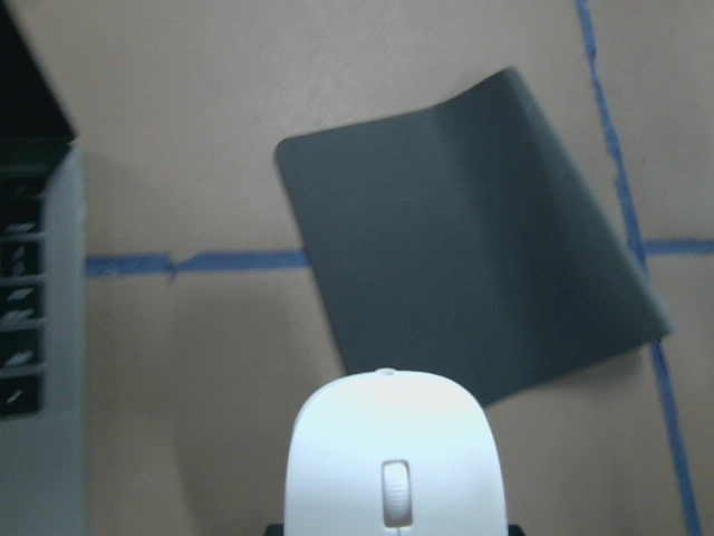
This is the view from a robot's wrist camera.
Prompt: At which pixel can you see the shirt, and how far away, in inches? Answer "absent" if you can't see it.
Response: absent

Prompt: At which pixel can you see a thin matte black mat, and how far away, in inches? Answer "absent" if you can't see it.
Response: column 468, row 257, 10.9 in

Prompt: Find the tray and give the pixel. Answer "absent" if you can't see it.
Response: absent

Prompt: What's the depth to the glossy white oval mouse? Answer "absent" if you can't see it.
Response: 5.4 in

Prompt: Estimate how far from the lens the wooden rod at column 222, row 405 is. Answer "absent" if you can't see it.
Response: absent

